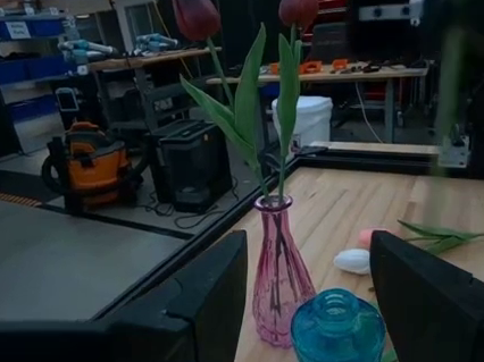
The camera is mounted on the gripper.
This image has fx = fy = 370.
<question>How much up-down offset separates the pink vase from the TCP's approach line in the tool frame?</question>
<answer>0.15 m down</answer>
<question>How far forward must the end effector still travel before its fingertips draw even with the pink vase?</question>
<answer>About 0.20 m</answer>
